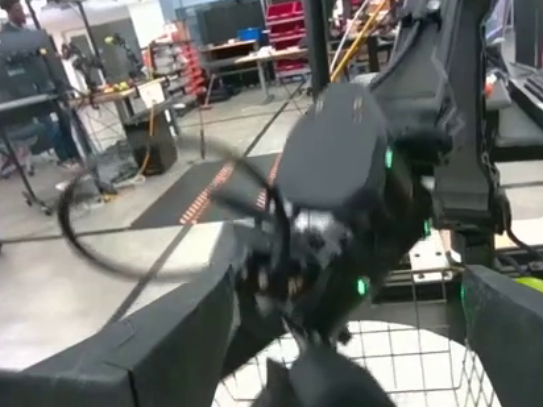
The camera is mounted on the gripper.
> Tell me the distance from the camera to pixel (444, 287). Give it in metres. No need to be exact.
0.5
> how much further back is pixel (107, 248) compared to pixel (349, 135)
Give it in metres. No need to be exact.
2.7
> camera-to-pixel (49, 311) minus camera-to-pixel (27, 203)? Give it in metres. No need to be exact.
-1.8
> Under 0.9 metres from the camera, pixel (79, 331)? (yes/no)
No
